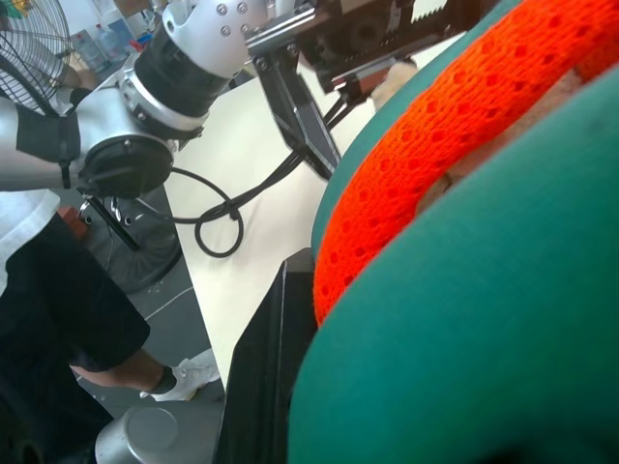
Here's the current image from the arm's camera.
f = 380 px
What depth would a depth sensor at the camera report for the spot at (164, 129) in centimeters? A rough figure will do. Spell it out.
twenty-five centimetres
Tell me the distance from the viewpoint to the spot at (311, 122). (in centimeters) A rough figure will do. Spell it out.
fifteen centimetres
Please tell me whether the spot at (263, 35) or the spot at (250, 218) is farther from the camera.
the spot at (250, 218)
